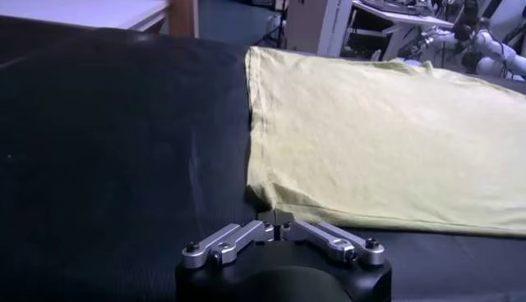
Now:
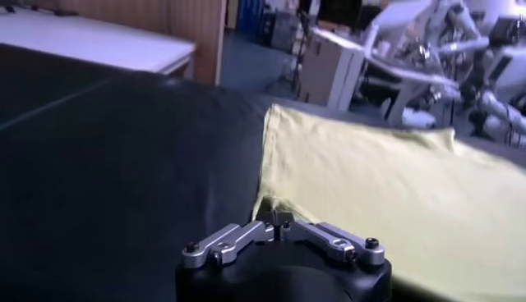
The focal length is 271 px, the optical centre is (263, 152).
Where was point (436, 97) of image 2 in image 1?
[428, 41]
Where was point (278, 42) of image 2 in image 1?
[259, 0]
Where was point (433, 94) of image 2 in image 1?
[425, 39]
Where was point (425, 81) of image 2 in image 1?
[417, 22]
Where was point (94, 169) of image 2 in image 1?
[56, 134]
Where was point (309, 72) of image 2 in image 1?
[294, 25]
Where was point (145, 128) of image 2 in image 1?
[114, 87]
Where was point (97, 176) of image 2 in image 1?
[60, 140]
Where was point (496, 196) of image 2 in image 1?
[502, 130]
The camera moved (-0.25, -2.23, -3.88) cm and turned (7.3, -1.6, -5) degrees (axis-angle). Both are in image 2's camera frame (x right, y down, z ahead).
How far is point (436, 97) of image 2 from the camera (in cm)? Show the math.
Same point in image 1: (428, 41)
Lens distortion: small
With the camera's turn undone = (428, 41) rotated by (-7.3, 1.6, 5) degrees = (439, 92)
Disparity in y = 92 − 97 = -5 px, too small to triangulate
Estimated depth ≈ 206.5 cm
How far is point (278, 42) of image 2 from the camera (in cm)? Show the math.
Same point in image 1: (259, 0)
Lens distortion: small
With the camera's turn undone = (259, 0) rotated by (-7.3, 1.6, 5) degrees = (278, 43)
Disparity in y = 43 − 42 = 1 px, too small to triangulate
Estimated depth ≈ 598.4 cm
